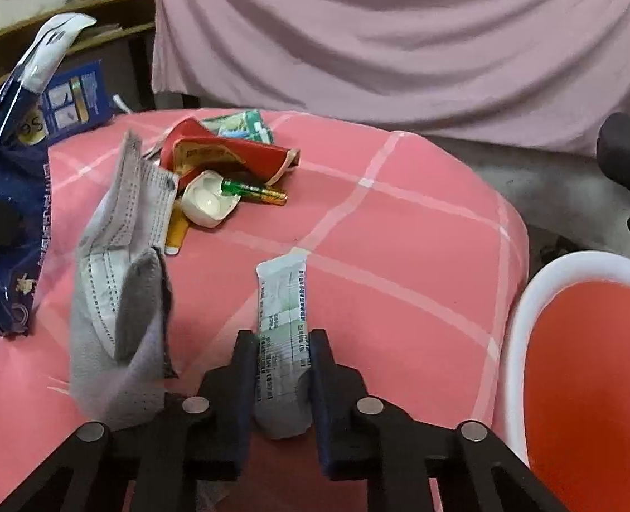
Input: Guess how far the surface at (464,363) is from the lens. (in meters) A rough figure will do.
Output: ~0.12 m
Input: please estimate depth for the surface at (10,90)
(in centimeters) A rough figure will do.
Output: ~8 cm
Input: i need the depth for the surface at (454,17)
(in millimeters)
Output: ~686 mm
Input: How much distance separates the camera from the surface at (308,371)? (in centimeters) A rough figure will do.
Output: ~10 cm
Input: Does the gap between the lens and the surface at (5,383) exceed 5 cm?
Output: yes
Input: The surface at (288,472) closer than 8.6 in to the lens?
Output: yes
